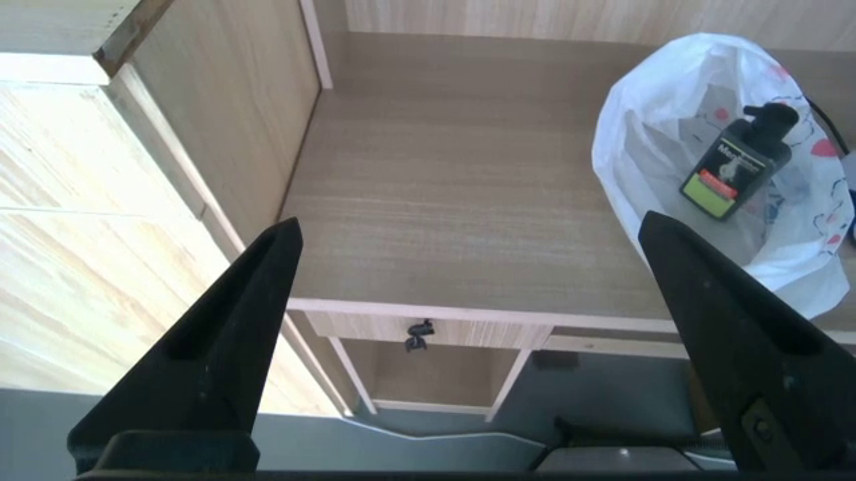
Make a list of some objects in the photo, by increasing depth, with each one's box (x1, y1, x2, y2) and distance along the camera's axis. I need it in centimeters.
black pump bottle: [681, 103, 798, 220], 43.4 cm
white plastic bag: [593, 33, 853, 318], 57.3 cm
black cable: [527, 417, 575, 472], 104.6 cm

